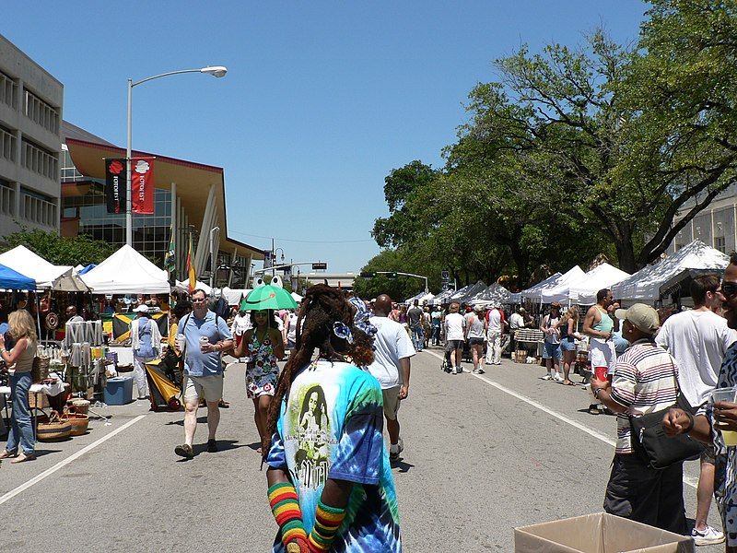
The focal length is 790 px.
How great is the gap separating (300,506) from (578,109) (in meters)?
27.8

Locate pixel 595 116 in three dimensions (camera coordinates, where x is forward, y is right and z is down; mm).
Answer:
(28266, 8123, -5717)

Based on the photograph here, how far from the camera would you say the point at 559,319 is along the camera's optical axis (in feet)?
69.3

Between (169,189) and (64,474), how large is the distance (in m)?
54.4

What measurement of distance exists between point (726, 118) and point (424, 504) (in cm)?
1356

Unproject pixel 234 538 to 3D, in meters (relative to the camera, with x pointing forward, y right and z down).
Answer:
(5.78, -0.98, 1.92)

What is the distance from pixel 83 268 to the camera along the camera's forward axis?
2588 cm

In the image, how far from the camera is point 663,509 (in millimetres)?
4664

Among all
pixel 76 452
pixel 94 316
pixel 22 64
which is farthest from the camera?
pixel 22 64

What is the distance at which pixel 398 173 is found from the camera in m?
70.9

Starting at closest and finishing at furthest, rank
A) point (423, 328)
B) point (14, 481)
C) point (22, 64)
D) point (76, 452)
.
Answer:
point (14, 481) → point (76, 452) → point (423, 328) → point (22, 64)

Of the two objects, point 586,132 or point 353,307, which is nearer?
point 353,307

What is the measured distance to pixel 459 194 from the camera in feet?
105

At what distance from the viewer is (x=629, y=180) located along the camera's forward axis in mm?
20906

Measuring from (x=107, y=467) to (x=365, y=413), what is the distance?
6.71 meters

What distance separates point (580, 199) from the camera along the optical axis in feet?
90.8

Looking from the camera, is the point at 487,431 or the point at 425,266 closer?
the point at 487,431

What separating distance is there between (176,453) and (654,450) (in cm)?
595

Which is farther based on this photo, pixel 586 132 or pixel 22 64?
pixel 22 64

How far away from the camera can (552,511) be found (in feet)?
21.1

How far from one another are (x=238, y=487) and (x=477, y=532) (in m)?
2.57

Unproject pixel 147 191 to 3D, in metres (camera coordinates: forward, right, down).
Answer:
(25.02, -6.98, -2.70)

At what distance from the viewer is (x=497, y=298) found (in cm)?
3662
